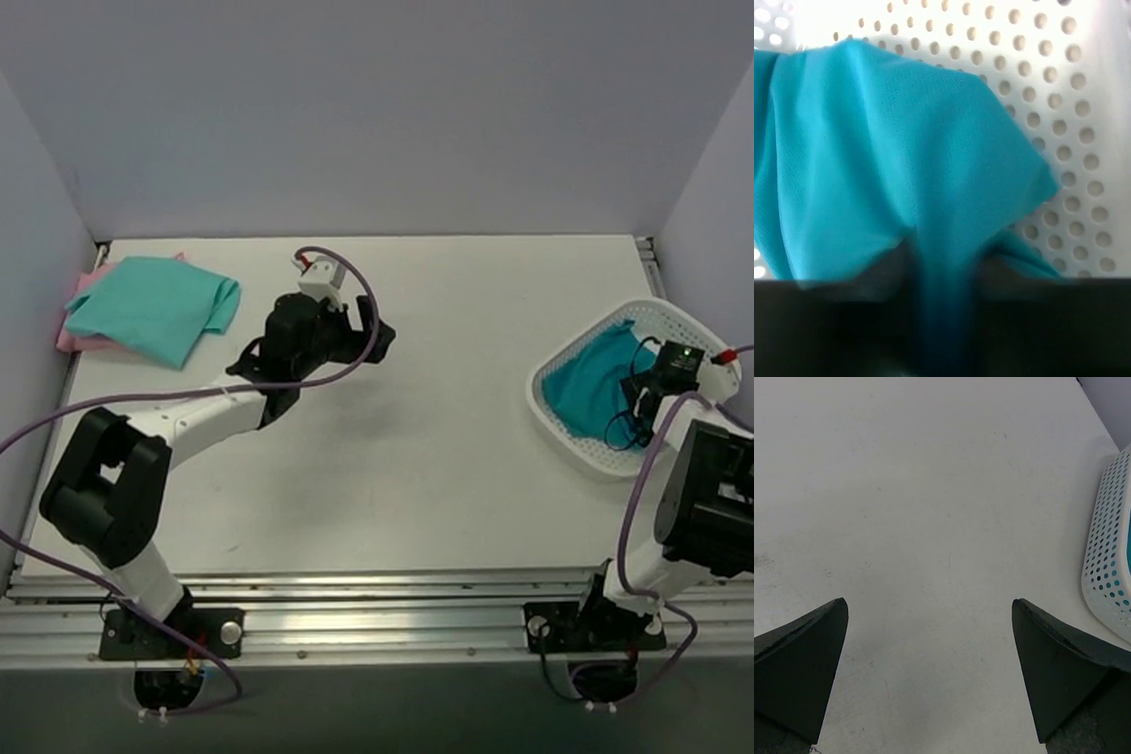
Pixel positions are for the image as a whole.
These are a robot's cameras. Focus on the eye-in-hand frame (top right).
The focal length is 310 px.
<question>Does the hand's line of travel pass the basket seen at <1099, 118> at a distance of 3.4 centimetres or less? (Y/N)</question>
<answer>N.</answer>
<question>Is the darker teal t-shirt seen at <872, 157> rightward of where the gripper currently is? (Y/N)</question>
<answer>N.</answer>
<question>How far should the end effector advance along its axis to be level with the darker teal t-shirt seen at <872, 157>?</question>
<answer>About 2.0 centimetres.</answer>
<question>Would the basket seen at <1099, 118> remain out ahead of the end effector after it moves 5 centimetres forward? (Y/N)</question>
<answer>N.</answer>
